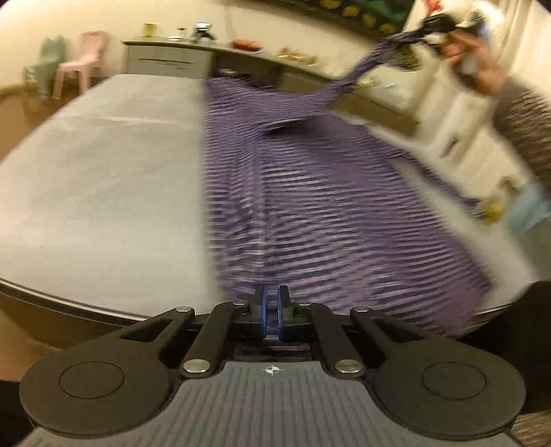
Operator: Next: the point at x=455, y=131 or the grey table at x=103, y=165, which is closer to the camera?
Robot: The nearer one is the grey table at x=103, y=165.
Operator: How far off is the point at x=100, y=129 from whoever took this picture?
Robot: The point at x=100, y=129 sits about 34.2 centimetres away.
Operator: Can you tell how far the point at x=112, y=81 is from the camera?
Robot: Somewhere near 51.5 centimetres.
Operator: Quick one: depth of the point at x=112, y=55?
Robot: 139.9 centimetres, roughly.
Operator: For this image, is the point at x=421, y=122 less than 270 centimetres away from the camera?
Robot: Yes.
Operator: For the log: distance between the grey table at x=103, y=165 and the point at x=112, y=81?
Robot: My estimate is 44.9 centimetres.
